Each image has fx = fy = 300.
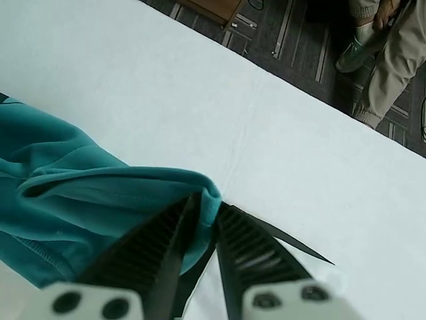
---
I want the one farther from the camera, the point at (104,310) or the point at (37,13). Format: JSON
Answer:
{"answer": "point at (37,13)"}
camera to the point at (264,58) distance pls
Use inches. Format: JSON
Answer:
{"answer_in": 53.0}
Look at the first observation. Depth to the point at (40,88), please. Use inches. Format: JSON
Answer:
{"answer_in": 11.3}
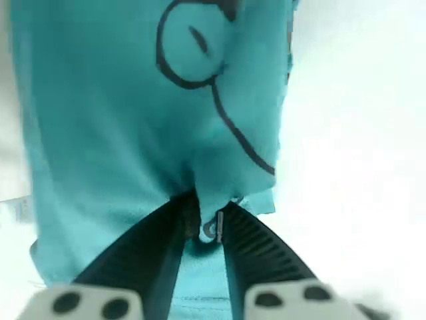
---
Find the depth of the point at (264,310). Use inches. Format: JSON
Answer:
{"answer_in": 2.8}
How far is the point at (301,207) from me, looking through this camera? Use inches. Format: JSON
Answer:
{"answer_in": 6.9}
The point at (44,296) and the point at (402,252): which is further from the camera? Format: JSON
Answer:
{"answer": "point at (402,252)"}
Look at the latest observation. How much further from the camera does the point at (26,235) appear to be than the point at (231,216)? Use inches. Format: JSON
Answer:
{"answer_in": 2.4}
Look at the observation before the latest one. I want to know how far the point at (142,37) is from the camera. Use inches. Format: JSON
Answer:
{"answer_in": 13.3}
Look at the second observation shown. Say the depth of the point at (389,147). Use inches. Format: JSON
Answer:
{"answer_in": 6.3}
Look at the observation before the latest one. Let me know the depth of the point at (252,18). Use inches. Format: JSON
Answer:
{"answer_in": 54.4}
